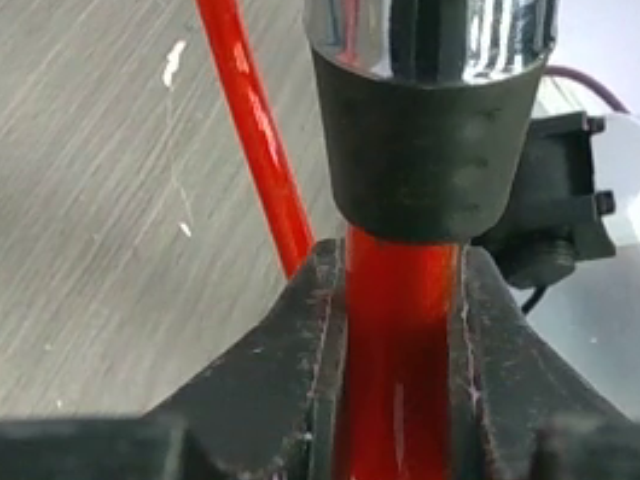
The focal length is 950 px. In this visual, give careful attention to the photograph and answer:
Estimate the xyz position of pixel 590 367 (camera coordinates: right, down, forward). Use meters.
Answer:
(0.221, 0.104, 0.768)

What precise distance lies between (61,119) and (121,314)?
0.094 meters

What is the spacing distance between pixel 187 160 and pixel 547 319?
35.5 centimetres

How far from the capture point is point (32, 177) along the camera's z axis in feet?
1.402

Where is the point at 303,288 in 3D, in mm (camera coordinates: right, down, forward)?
(-2, 6, 120)

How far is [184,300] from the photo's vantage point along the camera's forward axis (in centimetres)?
47.5

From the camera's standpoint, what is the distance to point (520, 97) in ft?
0.305

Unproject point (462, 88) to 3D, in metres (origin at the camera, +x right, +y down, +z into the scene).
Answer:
(0.014, -0.015, 0.089)

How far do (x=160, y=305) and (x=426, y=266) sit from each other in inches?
14.53

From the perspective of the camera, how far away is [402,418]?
4.45 inches

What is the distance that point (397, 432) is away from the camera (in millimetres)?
115

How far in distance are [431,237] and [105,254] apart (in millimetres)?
362

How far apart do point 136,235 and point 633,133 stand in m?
0.264

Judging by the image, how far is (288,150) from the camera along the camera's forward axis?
55.9 cm

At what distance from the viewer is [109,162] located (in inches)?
18.13

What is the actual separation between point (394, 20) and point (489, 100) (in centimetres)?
1.3

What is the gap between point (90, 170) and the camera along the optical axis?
1.480ft

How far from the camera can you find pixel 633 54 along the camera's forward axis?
0.813 metres
